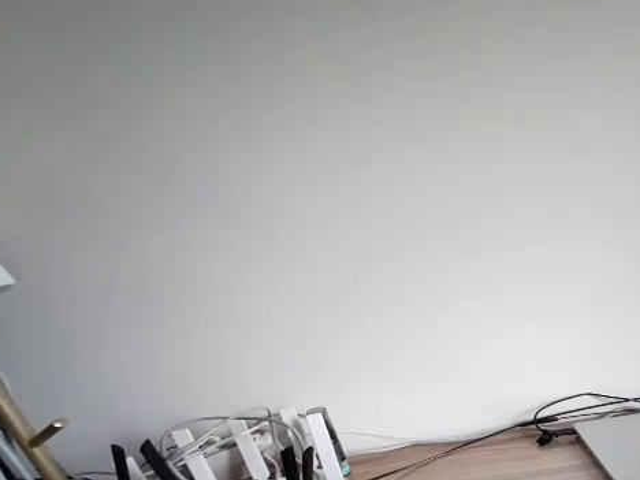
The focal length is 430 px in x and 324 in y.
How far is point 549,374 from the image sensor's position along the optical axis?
2.103ft

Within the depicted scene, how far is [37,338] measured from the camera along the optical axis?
1015 millimetres

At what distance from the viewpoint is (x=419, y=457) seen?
0.63 metres

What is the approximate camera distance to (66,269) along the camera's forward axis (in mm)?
1036

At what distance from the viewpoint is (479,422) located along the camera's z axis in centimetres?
64.1

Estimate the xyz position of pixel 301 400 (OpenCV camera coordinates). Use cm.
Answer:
(-4.6, 39.6, 80.3)

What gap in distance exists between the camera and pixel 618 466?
1.403 ft

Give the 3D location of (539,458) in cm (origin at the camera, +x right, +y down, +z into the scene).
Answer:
(31.8, 43.0, 52.0)

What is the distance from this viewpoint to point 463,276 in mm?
721

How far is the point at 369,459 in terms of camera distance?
0.67 meters

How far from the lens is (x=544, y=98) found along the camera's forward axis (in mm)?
641

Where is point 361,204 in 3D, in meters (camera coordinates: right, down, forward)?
(0.071, -0.074, 0.770)
